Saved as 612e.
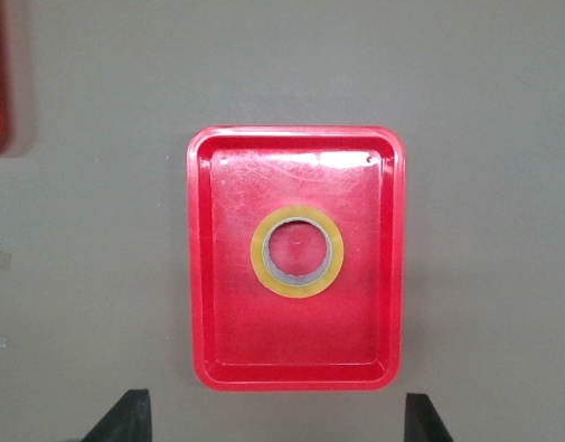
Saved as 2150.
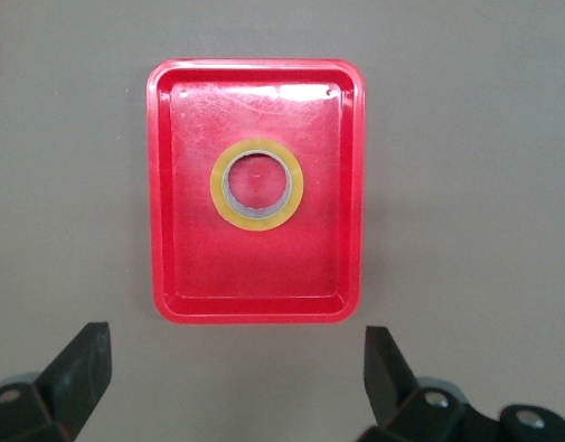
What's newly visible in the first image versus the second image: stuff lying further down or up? up
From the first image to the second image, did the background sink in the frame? no
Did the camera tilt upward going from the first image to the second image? no
